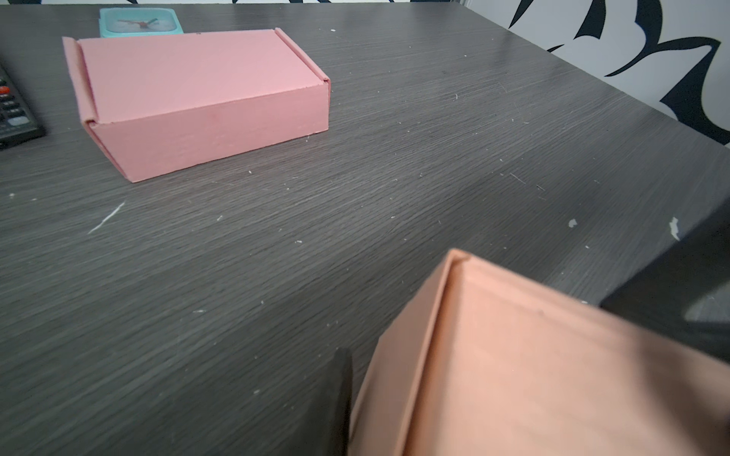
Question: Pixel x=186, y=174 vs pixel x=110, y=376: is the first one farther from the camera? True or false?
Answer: True

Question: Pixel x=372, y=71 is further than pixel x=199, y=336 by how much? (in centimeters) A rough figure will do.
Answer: 20

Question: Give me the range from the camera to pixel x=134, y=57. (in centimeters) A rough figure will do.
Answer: 18

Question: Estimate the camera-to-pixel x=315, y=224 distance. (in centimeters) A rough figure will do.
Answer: 18

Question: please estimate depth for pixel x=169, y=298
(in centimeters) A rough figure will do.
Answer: 13

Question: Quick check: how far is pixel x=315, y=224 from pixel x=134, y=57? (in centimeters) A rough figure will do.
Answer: 17

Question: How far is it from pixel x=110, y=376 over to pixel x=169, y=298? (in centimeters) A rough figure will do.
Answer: 3

